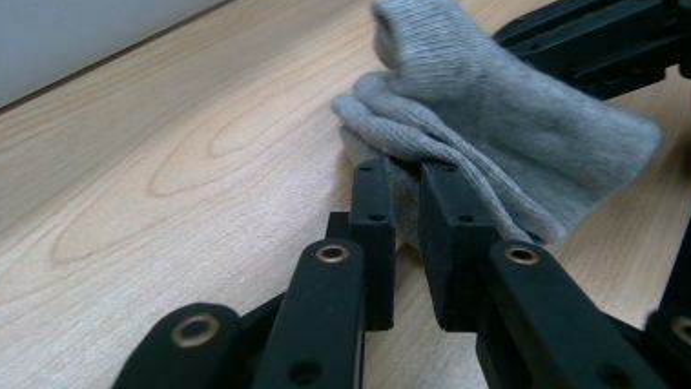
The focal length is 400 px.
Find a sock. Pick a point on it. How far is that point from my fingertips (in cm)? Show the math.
Where the fingertips would meet: pixel (400, 196), depth ≈ 11.4 cm
Sock: pixel (491, 123), depth ≈ 9.6 cm
Ahead = object depth − fingertip depth = 9.6 − 11.4 = -1.8 cm
Right of the fingertips ≈ 2.1 cm
Down from the fingertips ≈ -1.9 cm
Distance = √(ahead² + right² + down²) = √((-1.8)² + 2.1² + (-1.9)²) = 3.4 cm
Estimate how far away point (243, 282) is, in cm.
11.0
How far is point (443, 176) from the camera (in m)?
0.086
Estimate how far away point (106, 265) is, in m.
0.108
